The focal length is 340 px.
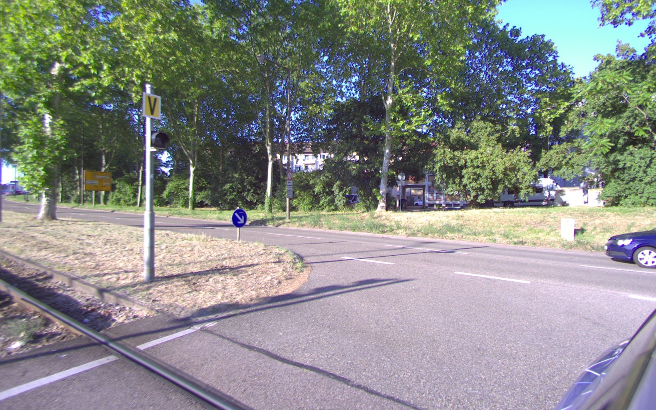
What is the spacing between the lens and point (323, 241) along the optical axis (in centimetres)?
1286

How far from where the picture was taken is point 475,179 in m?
25.5

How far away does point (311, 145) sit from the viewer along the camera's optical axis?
43.3 m

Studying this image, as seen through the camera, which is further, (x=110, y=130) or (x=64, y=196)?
(x=64, y=196)

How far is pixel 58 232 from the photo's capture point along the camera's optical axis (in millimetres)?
11944

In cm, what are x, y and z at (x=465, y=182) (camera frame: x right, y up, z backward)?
(1030, 126, -2461)

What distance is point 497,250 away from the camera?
11.7 m

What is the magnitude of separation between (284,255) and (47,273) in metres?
4.74

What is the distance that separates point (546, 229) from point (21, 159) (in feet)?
78.3

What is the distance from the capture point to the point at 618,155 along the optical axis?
2056 cm

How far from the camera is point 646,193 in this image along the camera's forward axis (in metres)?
19.8

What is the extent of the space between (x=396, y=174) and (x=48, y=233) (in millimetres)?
22340

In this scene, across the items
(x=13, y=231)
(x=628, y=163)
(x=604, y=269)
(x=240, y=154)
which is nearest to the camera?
(x=604, y=269)

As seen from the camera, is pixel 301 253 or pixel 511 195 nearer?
pixel 301 253

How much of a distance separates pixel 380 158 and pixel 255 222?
1082 centimetres

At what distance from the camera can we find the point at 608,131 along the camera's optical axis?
20.7m

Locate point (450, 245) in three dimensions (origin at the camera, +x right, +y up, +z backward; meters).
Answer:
(4.78, -1.61, -12.80)

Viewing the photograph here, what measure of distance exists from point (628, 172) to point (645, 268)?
15.7 meters

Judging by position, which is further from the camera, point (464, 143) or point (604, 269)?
point (464, 143)

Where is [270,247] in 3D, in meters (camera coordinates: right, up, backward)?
(-1.54, -1.29, -9.78)

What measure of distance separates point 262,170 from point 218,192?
566 centimetres

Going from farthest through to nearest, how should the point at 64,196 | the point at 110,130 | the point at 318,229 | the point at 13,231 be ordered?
the point at 64,196, the point at 110,130, the point at 318,229, the point at 13,231

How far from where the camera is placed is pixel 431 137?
2186 centimetres
